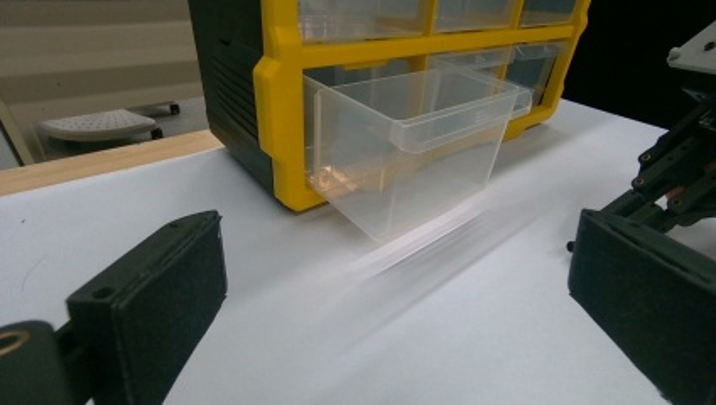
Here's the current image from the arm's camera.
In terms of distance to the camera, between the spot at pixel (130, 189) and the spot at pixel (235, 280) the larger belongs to the spot at pixel (130, 189).
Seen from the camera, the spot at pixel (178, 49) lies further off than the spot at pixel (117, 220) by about 0.926 metres.
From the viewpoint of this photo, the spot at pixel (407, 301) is 0.220 metres away.
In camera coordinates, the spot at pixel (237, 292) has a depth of 0.217 metres.
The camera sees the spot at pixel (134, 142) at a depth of 1.623 metres.
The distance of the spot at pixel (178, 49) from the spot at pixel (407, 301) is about 1.281 metres.
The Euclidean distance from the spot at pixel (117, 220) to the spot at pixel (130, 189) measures 0.042 metres.
